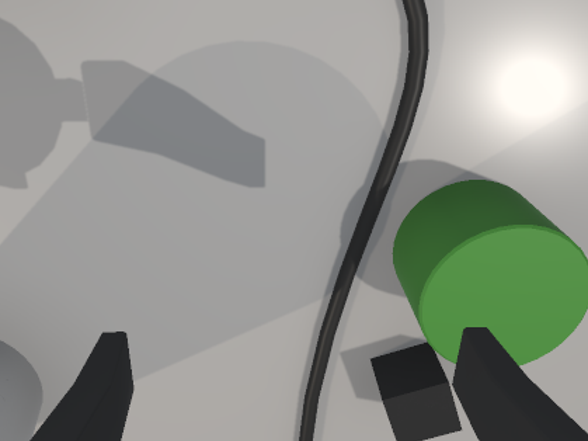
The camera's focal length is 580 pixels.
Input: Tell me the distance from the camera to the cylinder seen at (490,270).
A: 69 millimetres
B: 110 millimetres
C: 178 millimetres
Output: C
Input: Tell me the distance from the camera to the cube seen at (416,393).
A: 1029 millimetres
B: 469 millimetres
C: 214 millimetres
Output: C
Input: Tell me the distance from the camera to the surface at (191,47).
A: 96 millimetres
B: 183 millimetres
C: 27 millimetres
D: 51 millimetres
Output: B
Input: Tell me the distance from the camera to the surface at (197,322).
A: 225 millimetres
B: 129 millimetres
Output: A
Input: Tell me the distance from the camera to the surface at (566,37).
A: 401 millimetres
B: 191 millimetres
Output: B
